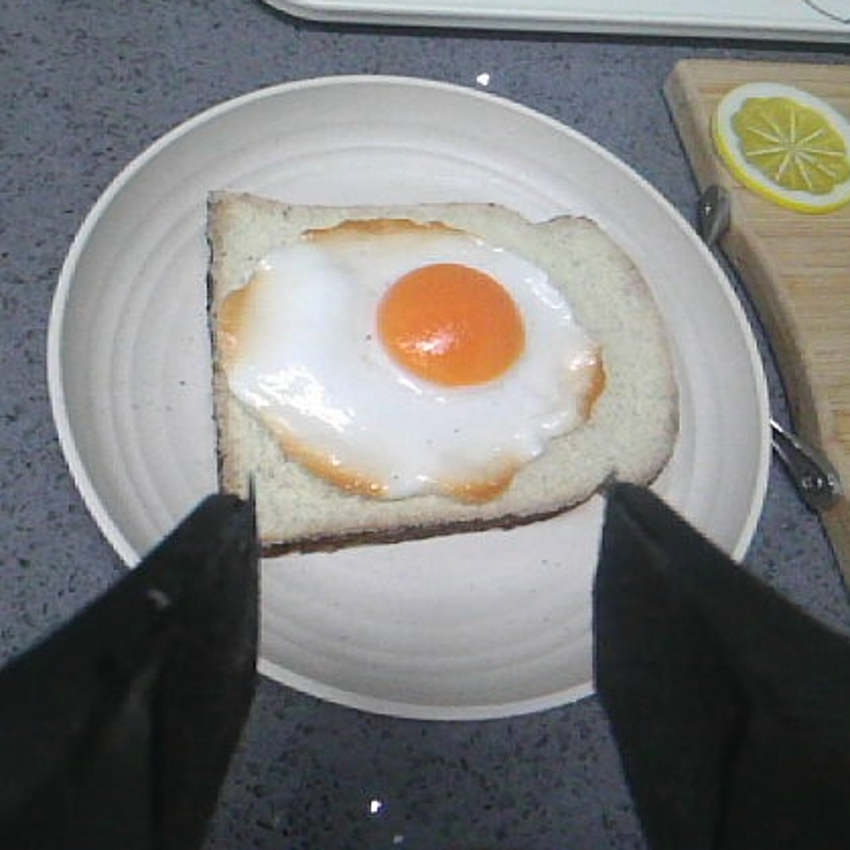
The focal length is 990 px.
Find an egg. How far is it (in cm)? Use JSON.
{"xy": [406, 353], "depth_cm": 27.0}
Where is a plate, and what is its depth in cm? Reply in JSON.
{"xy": [469, 627], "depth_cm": 25.4}
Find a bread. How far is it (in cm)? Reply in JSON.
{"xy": [621, 441], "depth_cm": 28.0}
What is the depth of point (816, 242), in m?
0.34
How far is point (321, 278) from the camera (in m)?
0.28
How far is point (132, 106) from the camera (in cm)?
33.1
